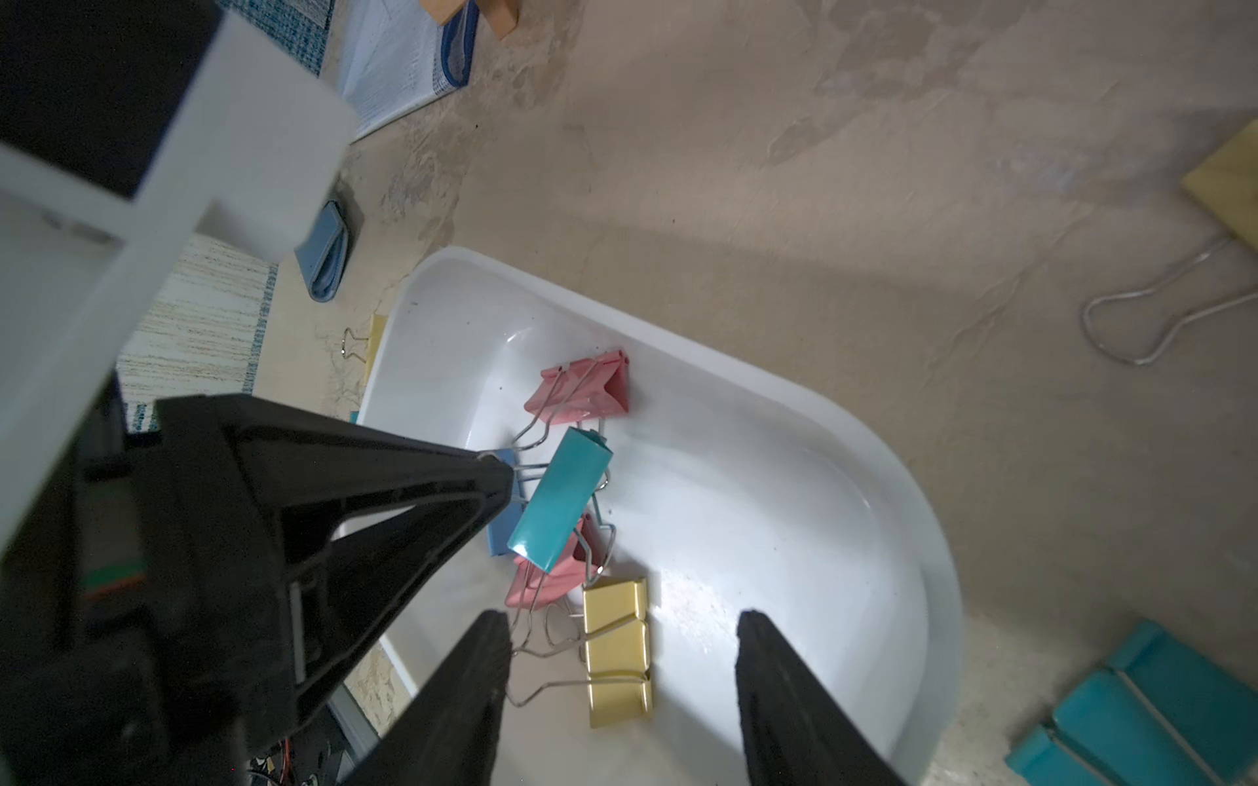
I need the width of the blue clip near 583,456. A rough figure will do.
About 2 centimeters
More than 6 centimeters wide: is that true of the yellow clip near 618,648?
No
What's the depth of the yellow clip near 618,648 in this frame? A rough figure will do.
About 19 centimeters
